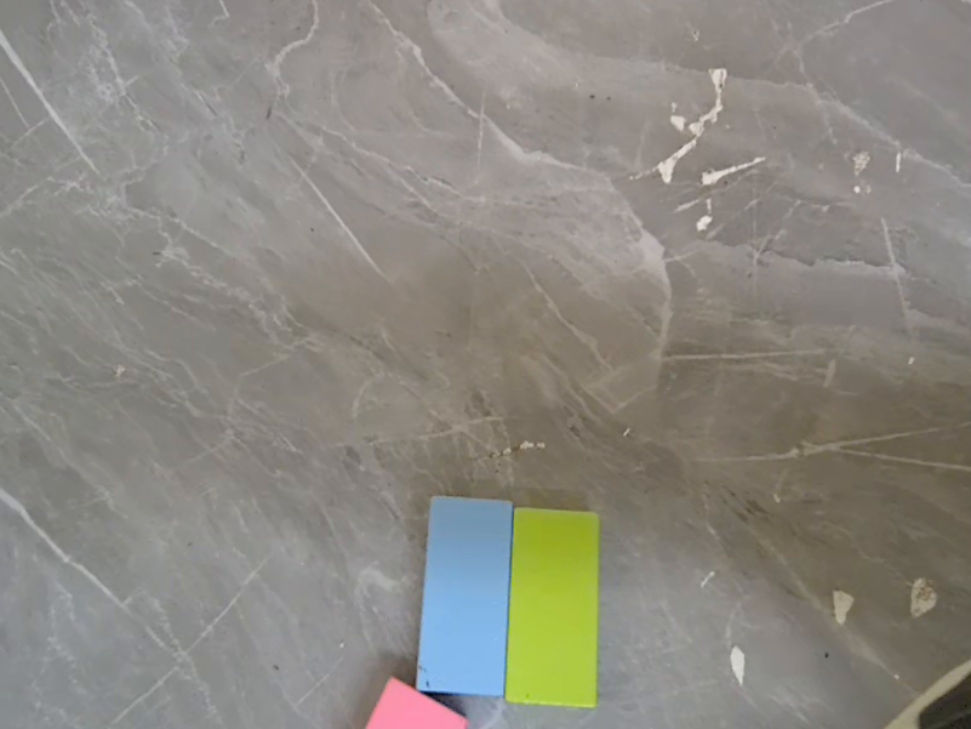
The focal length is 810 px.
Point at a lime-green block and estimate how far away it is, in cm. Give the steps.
Location: (554, 540)
Edges: (509, 605), (598, 609)
Size in pixels = sqrt((598 - 509)^2 + (609 - 605)^2) = 89 px
Physical size ≈ 3.0 cm
Distance from the camera = focal length * physical size / size in pixels = 810 * 3.0 / 89 = 27.3 cm
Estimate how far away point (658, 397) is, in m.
0.312
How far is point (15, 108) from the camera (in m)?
0.338
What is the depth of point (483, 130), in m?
0.344
